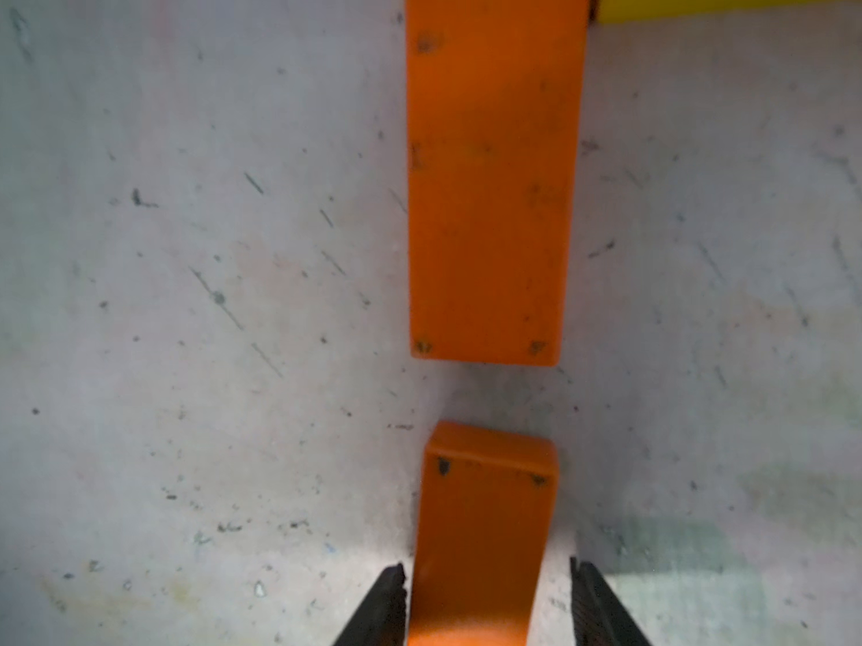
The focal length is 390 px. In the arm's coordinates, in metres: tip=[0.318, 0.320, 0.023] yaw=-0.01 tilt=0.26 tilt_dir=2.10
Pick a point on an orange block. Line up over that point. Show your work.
Orange block: at (453, 593)
Going straight down, the gripper lands at: (482, 581)
Offset right in the image ~ -0.005 m
Offset up in the image ~ 0.008 m (measured in the arm's xy plane; from this camera angle, the point appears below the landing spot)
Image right, in the arm's axes = (cos(yaw), sin(yaw)) = (cos(-0.01), sin(-0.01)) = (1.000, -0.010)
Image up, in the arm's axes = (-sin(yaw), cos(yaw)) = (0.010, 1.000)
Move = offset right * image right + offset up * image up = -0.005 * (1.000, -0.010) + 0.008 * (0.010, 1.000) = (-0.005, 0.008) m
Target = tip + move = (0.318, 0.320) + (-0.005, 0.008) = (0.313, 0.328) m
Distance to move = sqrt((-0.005)**2 + 0.008**2) = 0.009 m
Lined up to begin with (within 0.02 m)? 0.009 < 0.02, so yes
